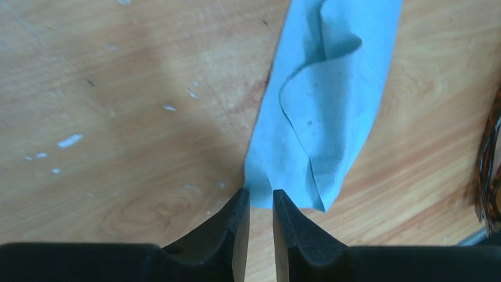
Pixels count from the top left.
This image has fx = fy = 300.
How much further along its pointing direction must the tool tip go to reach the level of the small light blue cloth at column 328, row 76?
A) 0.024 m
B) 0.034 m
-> B
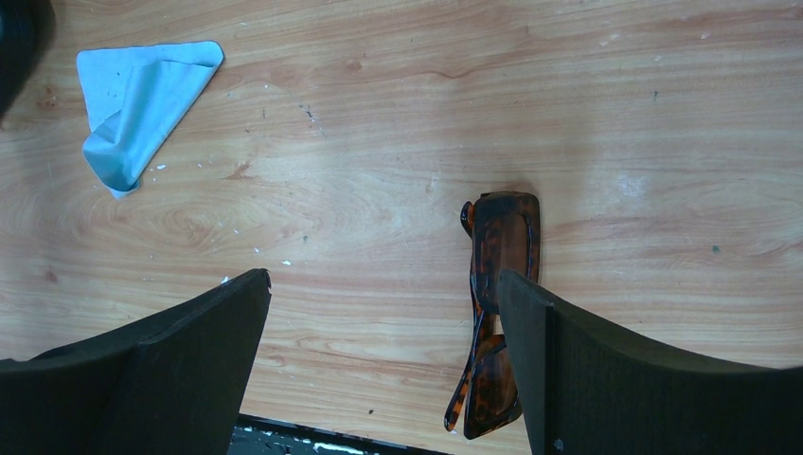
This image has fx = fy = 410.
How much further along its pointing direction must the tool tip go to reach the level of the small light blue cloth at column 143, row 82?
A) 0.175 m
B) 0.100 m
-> A
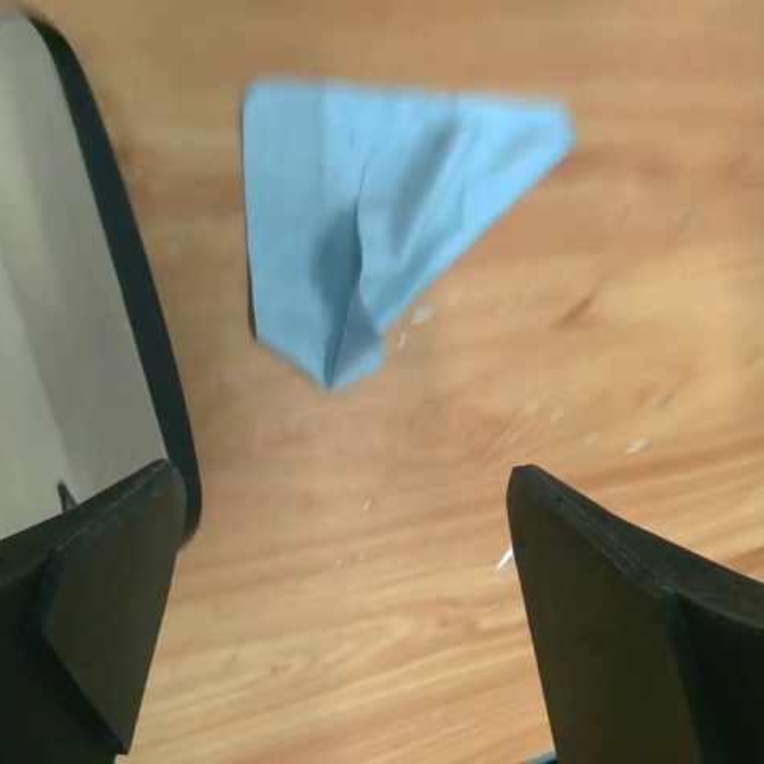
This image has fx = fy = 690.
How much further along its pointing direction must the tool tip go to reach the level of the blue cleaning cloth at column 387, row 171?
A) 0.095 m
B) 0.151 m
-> B
